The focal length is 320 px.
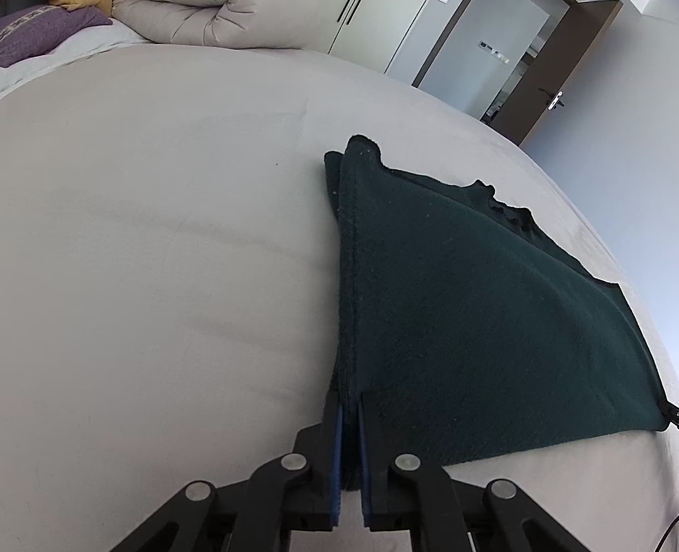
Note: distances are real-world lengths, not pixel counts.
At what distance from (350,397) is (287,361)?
0.031 meters

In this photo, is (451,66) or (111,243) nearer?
(111,243)

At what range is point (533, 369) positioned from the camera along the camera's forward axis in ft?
0.569

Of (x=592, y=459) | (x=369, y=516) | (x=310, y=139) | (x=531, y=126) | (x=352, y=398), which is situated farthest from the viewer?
(x=531, y=126)

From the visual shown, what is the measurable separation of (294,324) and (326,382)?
32mm

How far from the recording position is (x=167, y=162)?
201mm

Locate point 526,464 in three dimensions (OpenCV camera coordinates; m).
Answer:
(0.106, 0.102, 0.131)

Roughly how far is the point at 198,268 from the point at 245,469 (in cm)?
9.7

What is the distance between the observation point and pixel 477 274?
0.209 metres

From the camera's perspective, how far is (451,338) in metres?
0.163

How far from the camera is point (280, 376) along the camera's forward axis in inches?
4.86

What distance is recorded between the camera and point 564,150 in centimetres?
155.9

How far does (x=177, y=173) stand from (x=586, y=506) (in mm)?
365

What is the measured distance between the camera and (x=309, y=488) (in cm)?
6.8

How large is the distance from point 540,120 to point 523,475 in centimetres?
242.4

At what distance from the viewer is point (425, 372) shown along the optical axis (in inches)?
5.68

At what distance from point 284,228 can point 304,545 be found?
164 mm

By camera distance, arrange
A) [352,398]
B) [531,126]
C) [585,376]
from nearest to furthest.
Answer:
[352,398] → [585,376] → [531,126]

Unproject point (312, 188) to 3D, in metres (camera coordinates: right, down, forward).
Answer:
(-0.021, -0.067, 0.234)

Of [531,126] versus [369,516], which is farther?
[531,126]

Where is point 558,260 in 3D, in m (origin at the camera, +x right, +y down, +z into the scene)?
(0.280, -0.030, 0.337)

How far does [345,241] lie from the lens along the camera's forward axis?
0.598 feet

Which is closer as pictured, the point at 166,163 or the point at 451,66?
the point at 166,163
